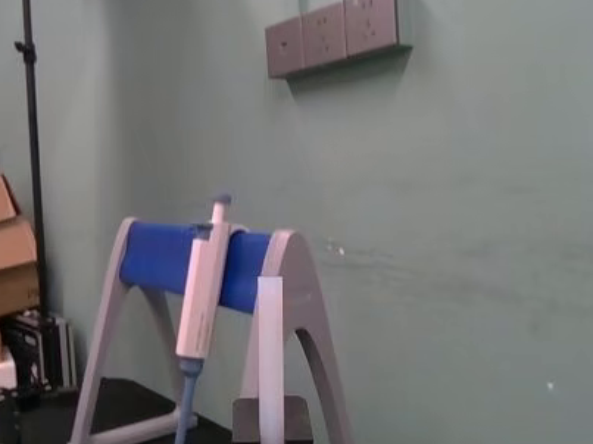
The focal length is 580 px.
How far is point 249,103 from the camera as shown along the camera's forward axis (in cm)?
105.9

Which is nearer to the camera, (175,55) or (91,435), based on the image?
(91,435)

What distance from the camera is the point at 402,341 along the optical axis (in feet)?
2.82

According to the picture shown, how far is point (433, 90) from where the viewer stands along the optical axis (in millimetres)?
789

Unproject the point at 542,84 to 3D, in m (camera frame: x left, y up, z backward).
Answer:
(-0.279, 0.158, -0.690)

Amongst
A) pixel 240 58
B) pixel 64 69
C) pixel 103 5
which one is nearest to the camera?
pixel 240 58

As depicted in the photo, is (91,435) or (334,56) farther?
(334,56)

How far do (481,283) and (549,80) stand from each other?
25.7 centimetres

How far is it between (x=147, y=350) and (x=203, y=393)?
287mm

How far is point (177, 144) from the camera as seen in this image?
1.24 m

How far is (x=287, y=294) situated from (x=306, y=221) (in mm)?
516

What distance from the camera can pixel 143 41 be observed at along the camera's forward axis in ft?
4.29

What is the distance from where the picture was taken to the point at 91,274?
162.0cm

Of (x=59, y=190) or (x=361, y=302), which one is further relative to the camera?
(x=59, y=190)

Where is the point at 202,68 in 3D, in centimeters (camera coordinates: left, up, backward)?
(19.1, 31.1, -115.3)

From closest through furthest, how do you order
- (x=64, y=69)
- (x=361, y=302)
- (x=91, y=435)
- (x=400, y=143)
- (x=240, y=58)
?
(x=91, y=435), (x=400, y=143), (x=361, y=302), (x=240, y=58), (x=64, y=69)

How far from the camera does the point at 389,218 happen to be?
85.7cm

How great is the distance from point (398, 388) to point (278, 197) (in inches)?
14.54

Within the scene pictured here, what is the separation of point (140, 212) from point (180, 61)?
1.281 feet

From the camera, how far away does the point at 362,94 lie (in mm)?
871

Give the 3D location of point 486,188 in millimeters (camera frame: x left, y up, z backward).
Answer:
(-234, 42, -749)

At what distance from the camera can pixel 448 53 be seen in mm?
768

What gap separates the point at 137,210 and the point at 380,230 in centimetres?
73.8
